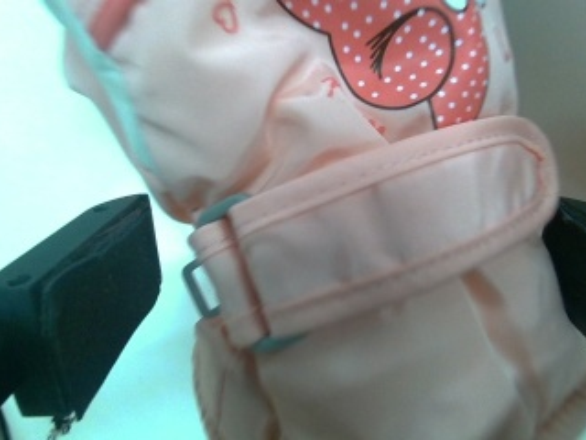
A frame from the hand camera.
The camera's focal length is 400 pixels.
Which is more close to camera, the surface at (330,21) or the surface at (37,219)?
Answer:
the surface at (330,21)
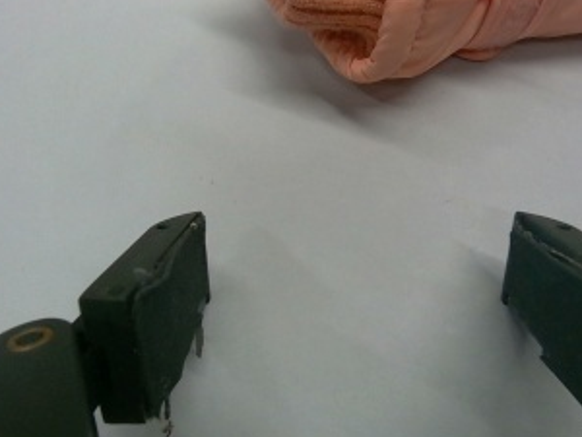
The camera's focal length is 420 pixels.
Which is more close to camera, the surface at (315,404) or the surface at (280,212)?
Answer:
the surface at (315,404)
